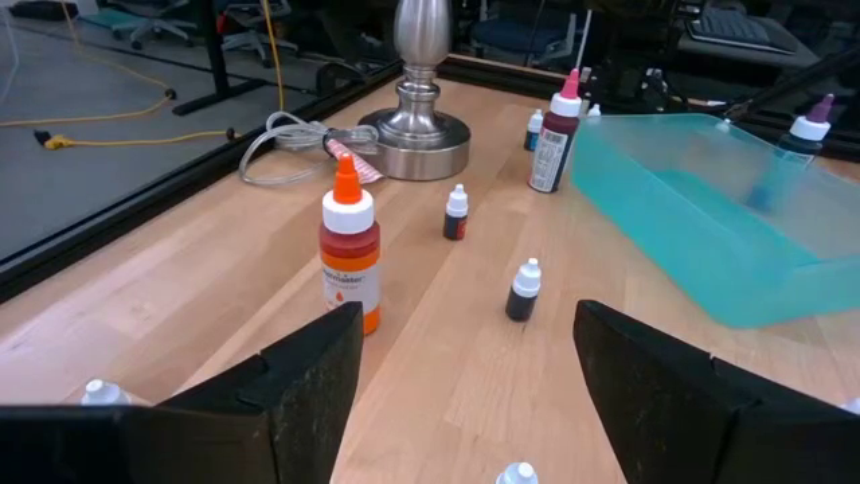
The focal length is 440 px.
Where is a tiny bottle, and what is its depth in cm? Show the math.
Position in the image: (458, 199)
Edge pixels: (453, 240), (459, 185)
Span in the image = √((459 - 453)² + (240 - 185)²) = 55 px
Physical span ≈ 4.8 cm
Distance from the camera = focal length × physical span / span in the image = 440 × 4.8 / 55 = 38.4 cm
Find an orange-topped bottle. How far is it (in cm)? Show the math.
Position in the image: (351, 227)
Edge pixels: (320, 244), (379, 244)
Span in the image = 379 - 320 = 59 px
Physical span ≈ 3.3 cm
Distance from the camera = focal length × physical span / span in the image = 440 × 3.3 / 59 = 24.6 cm
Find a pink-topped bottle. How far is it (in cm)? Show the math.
Position in the image: (559, 127)
Edge pixels: (541, 191), (576, 70)
Span in the image = √((576 - 541)² + (191 - 70)²) = 126 px
Physical span ≈ 12.0 cm
Distance from the camera = focal length × physical span / span in the image = 440 × 12.0 / 126 = 41.9 cm
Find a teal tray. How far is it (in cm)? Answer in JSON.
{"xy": [742, 219], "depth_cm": 46.6}
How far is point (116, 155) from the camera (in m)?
2.252
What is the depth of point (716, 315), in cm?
32.7
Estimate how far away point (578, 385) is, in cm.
26.9
